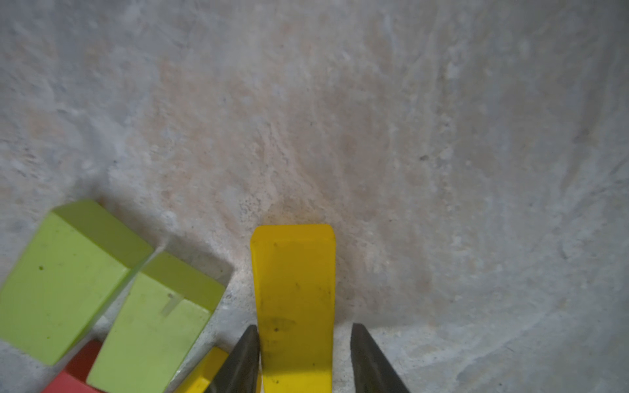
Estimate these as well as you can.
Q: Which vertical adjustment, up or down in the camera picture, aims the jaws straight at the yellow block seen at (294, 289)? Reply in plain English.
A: In my own camera frame, to point at the yellow block I have to go up.
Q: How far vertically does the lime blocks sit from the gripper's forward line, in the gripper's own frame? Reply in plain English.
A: To line the gripper up with the lime blocks in its own frame, it must move 3 centimeters up.
